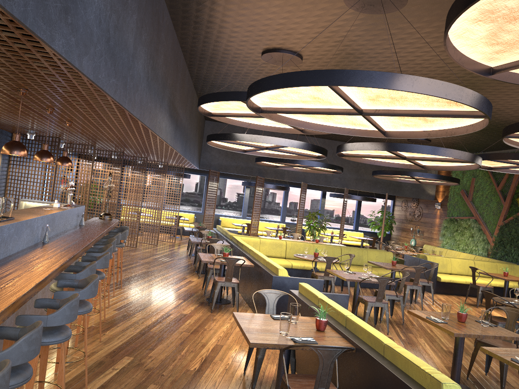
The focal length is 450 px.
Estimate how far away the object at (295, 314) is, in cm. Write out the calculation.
Opposite edges: (295, 302), (294, 324)
Actual size ≈ 20.2 cm
Size in pixels = √((295 - 294)² + (324 - 302)²) = 22 px
Depth = focal length · actual size / size in pixels = 450 · 20.2 / 22 = 413.2 cm
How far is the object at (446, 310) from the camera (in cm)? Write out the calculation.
Opposite edges: (446, 303), (443, 319)
Actual size ≈ 19.4 cm
Size in pixels = √((446 - 443)² + (319 - 303)²) = 16 px
Depth = focal length · actual size / size in pixels = 450 · 19.4 / 16 = 545.6 cm
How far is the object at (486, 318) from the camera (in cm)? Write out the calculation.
Opposite edges: (486, 309), (484, 326)
Actual size ≈ 19.3 cm
Size in pixels = √((486 - 484)² + (326 - 309)²) = 17 px
Depth = focal length · actual size / size in pixels = 450 · 19.3 / 17 = 510.9 cm
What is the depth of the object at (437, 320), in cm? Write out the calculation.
Opposite edges: (426, 316), (446, 323)
Actual size ≈ 24.9 cm
Size in pixels = √((446 - 426)² + (323 - 316)²) = 21 px
Depth = focal length · actual size / size in pixels = 450 · 24.9 / 21 = 533.6 cm
